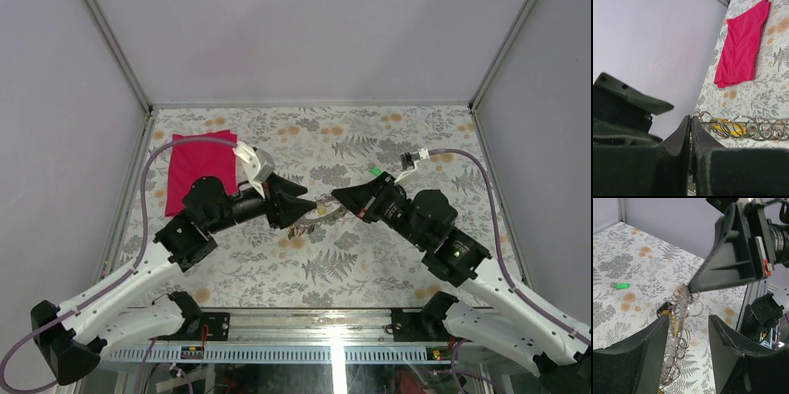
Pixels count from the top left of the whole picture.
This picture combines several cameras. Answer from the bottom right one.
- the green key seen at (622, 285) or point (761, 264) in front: Point (761, 264)
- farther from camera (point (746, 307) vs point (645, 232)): Point (645, 232)
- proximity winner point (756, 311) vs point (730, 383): Point (730, 383)
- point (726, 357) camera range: 0.081 meters
